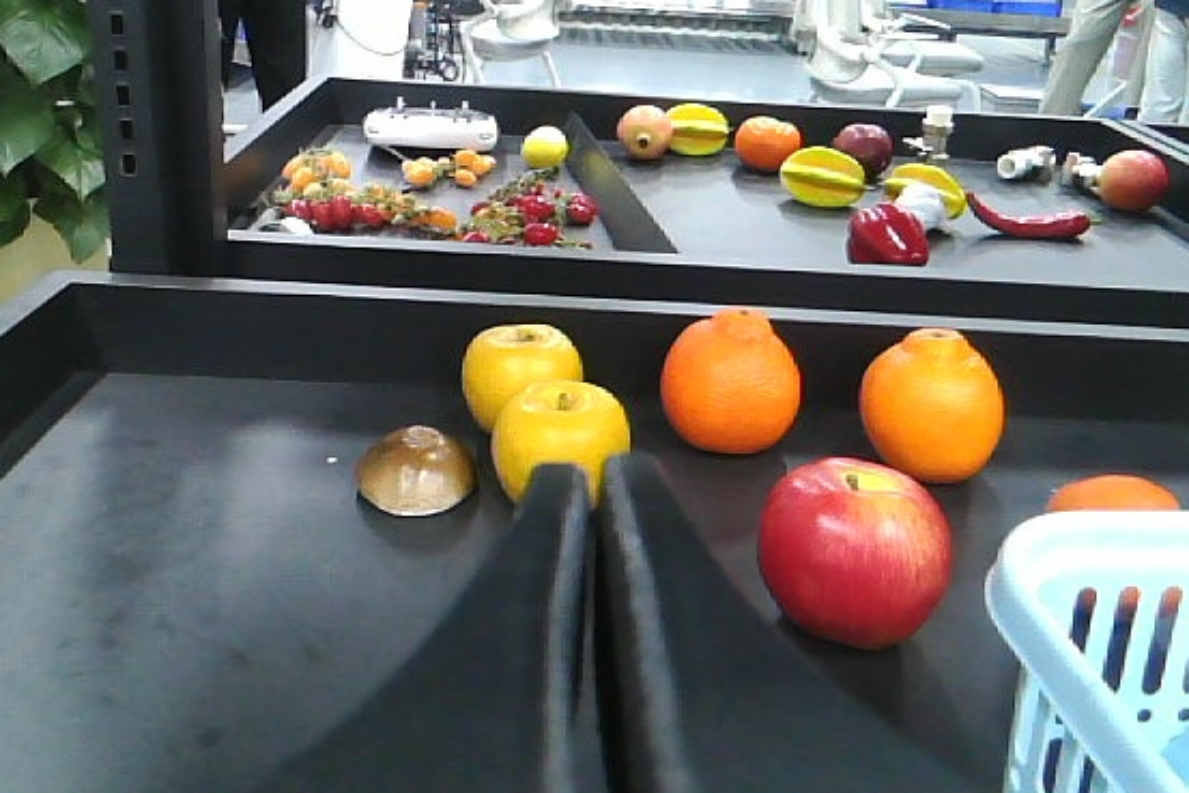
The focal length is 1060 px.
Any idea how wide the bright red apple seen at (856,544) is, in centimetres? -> 9.1
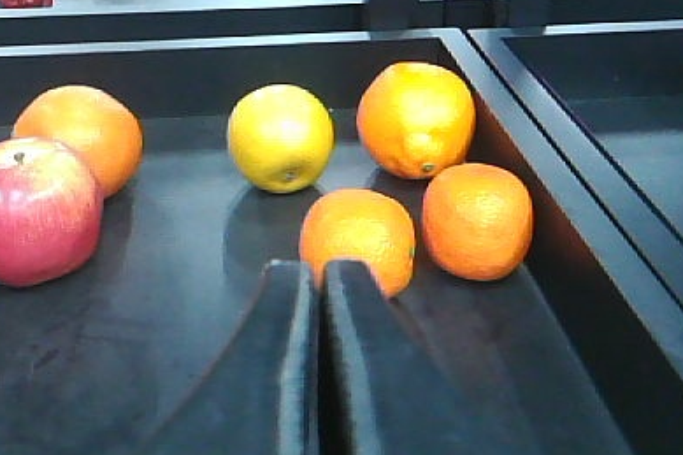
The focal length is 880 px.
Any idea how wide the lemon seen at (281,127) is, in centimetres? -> 8.0
